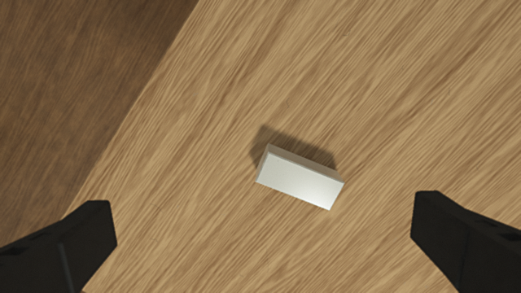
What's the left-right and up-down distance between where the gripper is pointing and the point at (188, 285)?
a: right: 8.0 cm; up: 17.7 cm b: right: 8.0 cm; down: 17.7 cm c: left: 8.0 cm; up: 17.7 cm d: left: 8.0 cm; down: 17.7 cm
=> d
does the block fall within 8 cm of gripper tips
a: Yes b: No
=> b
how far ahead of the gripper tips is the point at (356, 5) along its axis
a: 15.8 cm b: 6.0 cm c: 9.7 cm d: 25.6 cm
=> a
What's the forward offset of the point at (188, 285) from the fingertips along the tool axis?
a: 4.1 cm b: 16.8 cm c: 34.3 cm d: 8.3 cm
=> b
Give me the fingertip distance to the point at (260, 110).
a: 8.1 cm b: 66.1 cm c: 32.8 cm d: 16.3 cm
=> d
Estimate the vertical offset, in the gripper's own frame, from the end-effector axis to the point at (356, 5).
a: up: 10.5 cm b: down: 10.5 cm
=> a
